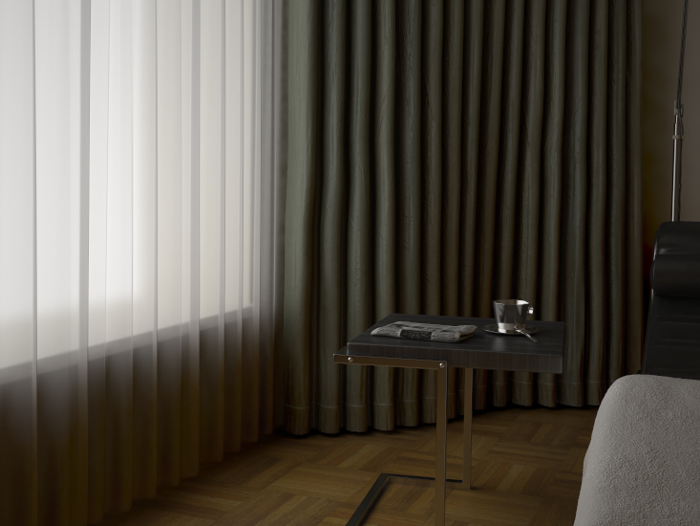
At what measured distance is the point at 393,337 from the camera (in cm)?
214

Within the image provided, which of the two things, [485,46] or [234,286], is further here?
[485,46]

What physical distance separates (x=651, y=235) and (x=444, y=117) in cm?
119

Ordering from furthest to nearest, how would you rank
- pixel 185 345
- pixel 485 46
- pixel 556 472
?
pixel 485 46, pixel 556 472, pixel 185 345

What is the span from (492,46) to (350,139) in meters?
0.70

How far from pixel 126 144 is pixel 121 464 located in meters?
0.83

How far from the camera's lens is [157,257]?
231 centimetres

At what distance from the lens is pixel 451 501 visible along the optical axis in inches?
96.2

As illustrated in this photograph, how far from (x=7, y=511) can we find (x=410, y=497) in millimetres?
1083

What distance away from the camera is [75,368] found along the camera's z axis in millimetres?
2071

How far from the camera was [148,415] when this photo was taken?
2.34m

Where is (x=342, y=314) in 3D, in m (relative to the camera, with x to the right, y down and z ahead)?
(-0.03, 0.18, 3.08)

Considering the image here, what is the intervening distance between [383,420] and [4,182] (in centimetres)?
165

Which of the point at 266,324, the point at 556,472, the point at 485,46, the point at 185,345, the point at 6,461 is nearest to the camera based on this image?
the point at 6,461

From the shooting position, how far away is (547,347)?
2.02 metres

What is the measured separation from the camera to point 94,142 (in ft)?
6.92

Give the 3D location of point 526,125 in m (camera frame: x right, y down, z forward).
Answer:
(0.70, -0.55, 3.30)

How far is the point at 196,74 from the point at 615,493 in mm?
1645

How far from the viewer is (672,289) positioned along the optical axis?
8.26ft

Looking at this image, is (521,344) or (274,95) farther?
(274,95)

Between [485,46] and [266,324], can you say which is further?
[485,46]

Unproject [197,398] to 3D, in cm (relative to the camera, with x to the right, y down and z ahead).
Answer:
(-45, 40, 253)

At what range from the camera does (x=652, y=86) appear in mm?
3599
